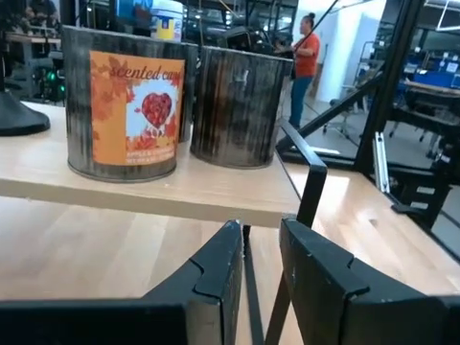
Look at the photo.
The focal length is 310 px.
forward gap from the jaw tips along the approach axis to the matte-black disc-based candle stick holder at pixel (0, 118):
151 mm.
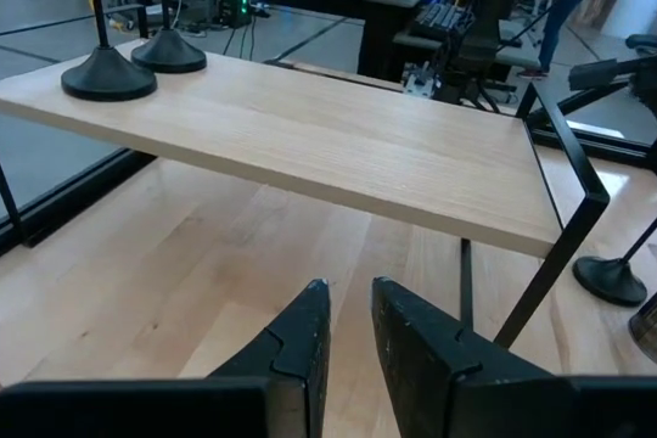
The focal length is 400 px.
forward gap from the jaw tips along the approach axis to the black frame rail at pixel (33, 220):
252 mm.
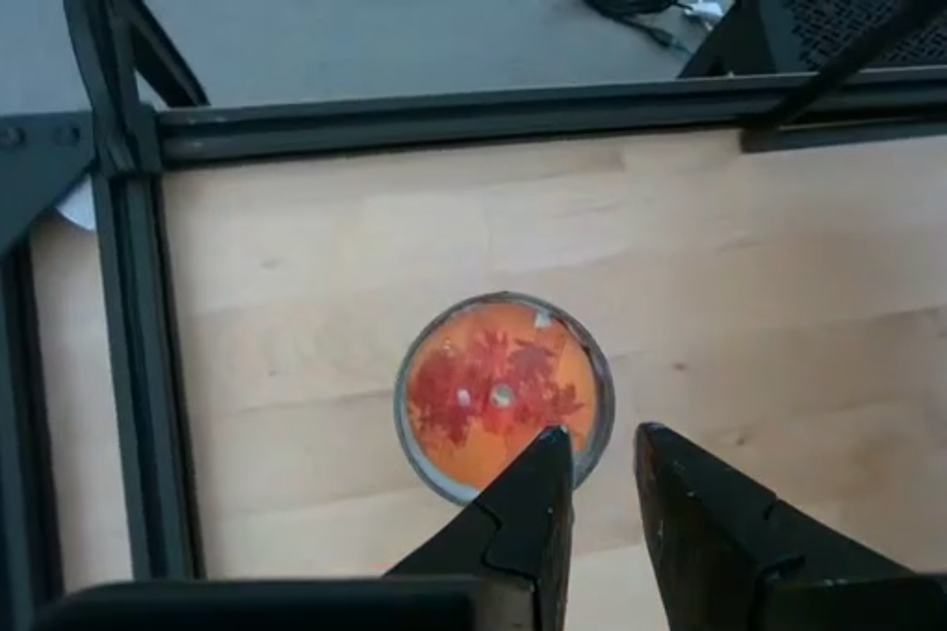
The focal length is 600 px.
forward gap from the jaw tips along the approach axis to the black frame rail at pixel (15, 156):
152 mm.
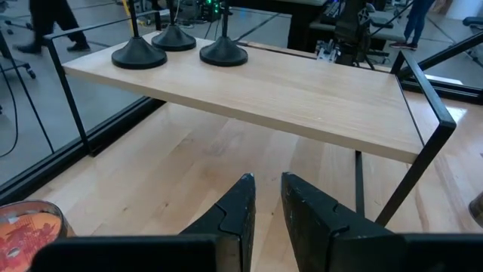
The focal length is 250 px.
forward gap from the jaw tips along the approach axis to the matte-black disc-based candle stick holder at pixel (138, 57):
219 mm.
